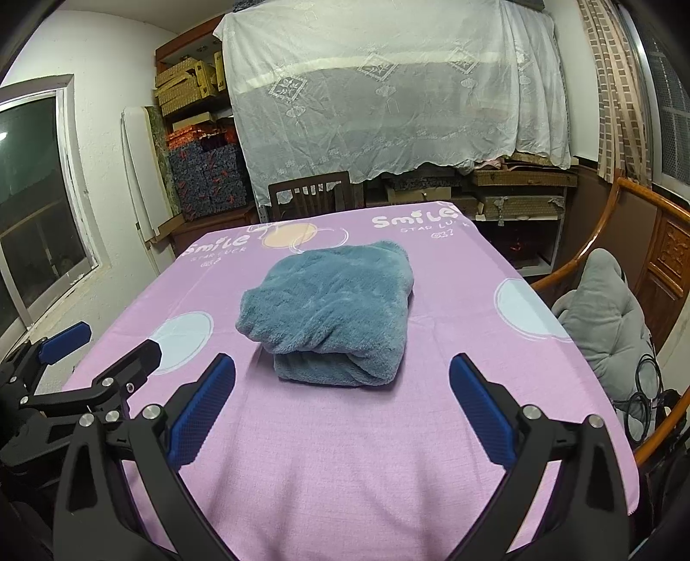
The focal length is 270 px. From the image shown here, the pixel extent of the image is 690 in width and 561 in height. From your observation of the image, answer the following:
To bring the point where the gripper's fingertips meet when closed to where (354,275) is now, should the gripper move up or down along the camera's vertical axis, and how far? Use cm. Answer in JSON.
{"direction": "up", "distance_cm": 4.5}

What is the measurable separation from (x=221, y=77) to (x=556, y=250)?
7.773 ft

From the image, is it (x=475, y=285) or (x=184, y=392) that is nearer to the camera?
(x=184, y=392)

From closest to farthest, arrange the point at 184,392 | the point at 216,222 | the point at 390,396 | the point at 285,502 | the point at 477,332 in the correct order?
the point at 184,392 → the point at 285,502 → the point at 390,396 → the point at 477,332 → the point at 216,222

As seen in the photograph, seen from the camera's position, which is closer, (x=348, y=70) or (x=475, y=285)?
(x=475, y=285)

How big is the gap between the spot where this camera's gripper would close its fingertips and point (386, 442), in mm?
151

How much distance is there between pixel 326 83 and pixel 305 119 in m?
0.205

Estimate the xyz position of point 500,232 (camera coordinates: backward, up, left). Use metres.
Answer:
(-1.326, 0.289, -0.924)

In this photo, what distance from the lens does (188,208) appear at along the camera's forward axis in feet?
4.898

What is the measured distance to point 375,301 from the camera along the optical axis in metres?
0.286

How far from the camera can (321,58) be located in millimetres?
912

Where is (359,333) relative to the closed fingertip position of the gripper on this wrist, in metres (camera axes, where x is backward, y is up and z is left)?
(-0.119, -0.011, -0.016)

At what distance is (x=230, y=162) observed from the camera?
4.426 feet

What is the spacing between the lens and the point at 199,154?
1322mm

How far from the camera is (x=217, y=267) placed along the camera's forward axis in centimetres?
62.3

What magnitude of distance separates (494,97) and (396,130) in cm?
57.1

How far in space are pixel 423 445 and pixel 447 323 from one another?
7.20 inches

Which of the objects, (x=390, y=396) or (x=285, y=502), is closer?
(x=285, y=502)

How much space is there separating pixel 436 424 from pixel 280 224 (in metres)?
0.735

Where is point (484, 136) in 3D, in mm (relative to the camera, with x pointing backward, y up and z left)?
(-1038, 731, -714)

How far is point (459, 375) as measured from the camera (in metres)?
0.096

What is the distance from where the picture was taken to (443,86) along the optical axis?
0.953 m

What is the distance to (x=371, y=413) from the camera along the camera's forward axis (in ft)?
0.818

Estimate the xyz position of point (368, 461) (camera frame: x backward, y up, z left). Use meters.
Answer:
(-0.203, -0.164, -0.024)

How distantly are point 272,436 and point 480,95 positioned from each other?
4.909ft

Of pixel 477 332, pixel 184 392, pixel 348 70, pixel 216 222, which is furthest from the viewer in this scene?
pixel 216 222

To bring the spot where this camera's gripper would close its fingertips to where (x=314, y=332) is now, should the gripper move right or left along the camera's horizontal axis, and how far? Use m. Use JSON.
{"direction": "left", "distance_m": 0.028}
